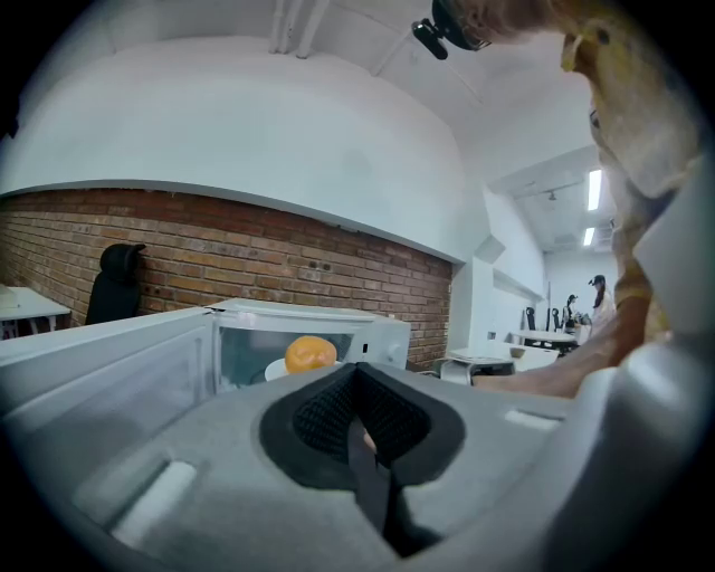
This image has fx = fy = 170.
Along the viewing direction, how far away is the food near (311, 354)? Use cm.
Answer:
22.2 cm
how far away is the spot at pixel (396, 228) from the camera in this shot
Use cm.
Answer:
89.2 cm
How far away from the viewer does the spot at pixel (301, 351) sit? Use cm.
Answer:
22.3 cm
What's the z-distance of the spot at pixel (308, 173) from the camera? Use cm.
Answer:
68.4 cm
